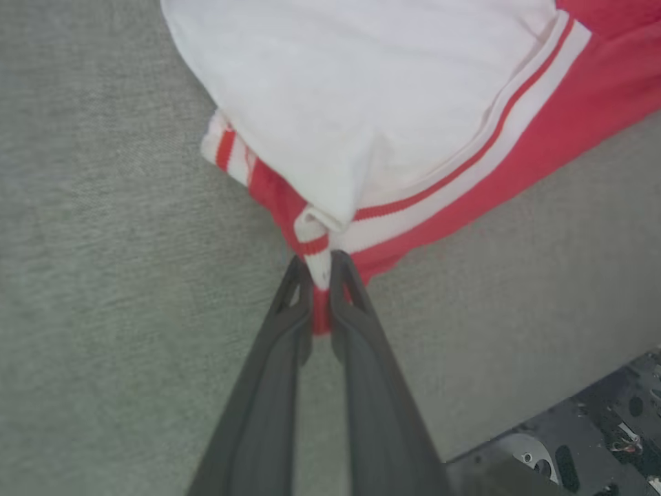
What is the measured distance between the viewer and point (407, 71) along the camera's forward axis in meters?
0.12

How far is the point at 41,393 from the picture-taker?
0.11m

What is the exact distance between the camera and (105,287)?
11.2cm

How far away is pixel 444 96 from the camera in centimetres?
12.7

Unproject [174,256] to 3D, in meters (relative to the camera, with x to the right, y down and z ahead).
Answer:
(-0.053, 0.003, 0.116)

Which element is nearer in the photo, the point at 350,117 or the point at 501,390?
the point at 350,117

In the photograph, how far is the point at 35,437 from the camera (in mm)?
108

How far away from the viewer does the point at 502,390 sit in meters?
0.15

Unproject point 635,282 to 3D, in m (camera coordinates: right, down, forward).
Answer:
(0.152, 0.017, 0.162)

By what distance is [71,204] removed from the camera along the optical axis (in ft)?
0.36

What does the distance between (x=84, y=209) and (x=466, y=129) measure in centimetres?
13.9

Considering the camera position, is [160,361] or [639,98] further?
[639,98]

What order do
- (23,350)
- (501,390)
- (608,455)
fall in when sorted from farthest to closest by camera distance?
(608,455) → (501,390) → (23,350)

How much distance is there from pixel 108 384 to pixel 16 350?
0.03 metres

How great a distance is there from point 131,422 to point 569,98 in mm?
212

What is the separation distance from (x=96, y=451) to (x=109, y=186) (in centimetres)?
8.8

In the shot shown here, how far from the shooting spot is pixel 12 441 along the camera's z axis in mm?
106
